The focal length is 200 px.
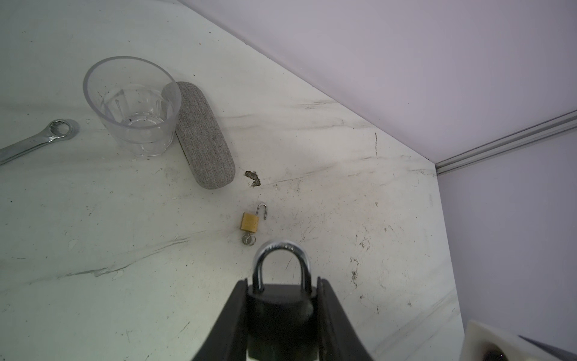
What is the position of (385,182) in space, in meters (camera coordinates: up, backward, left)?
(-0.010, -0.514, -0.258)

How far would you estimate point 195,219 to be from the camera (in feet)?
0.932

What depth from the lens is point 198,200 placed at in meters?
0.294

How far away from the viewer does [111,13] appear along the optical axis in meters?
0.320

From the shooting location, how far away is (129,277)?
23.3 cm

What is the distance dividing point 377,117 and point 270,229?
44.4 centimetres

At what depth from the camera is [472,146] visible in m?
0.610

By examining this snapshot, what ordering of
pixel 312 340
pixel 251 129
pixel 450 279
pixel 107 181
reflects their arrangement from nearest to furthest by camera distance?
1. pixel 312 340
2. pixel 107 181
3. pixel 251 129
4. pixel 450 279

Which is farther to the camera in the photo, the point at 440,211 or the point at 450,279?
the point at 440,211

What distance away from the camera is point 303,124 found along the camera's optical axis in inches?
17.38

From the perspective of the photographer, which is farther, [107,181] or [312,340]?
[107,181]

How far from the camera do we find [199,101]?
0.304 meters

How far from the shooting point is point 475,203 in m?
0.589

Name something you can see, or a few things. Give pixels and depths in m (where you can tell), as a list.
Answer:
- clear glass [131,106]
- small brass padlock [249,222]: 0.308 m
- black padlock [281,315]: 0.077 m
- grey fabric case [203,134]: 0.288 m

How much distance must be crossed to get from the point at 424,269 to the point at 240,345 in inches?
21.81

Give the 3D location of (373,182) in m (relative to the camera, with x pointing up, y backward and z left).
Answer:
(-0.010, -0.493, -0.219)

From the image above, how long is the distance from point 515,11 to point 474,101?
186 millimetres

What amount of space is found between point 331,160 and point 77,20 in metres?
0.467
